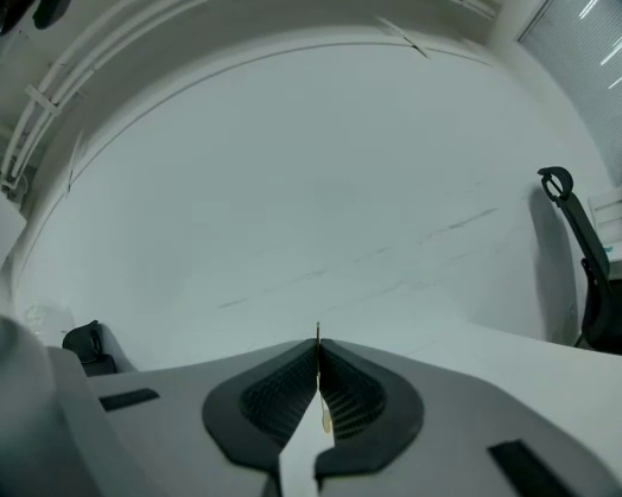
Estimate the camera's range to the spot at <400, 108>. (in inches) Number only.
Answer: 22.0
Is the spot at <444, 109> or is the spot at <399, 335> the farther one from the camera?
Answer: spot at <444, 109>
How far does the spot at <444, 109> sit from the spot at <400, 108> (inches)? Number only.
Answer: 9.2
From the camera, how far is the spot at <429, 115> (inches)? Number only.
Answer: 21.6
How far from the camera would you say the spot at <421, 323> is (inches)? Number only.
Answer: 17.2
